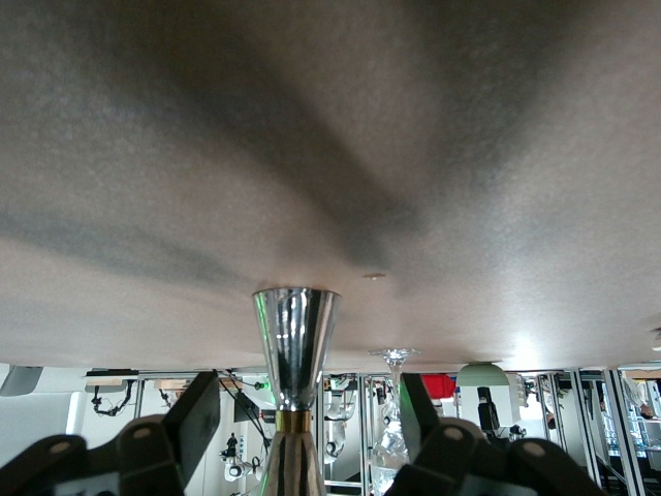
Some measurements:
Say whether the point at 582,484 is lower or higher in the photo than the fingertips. In the photo, the point at 582,484 appears lower than the fingertips.
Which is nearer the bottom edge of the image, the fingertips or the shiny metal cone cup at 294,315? The fingertips are nearer the bottom of the image than the shiny metal cone cup at 294,315.
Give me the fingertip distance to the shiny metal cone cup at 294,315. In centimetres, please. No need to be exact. It's 4cm.
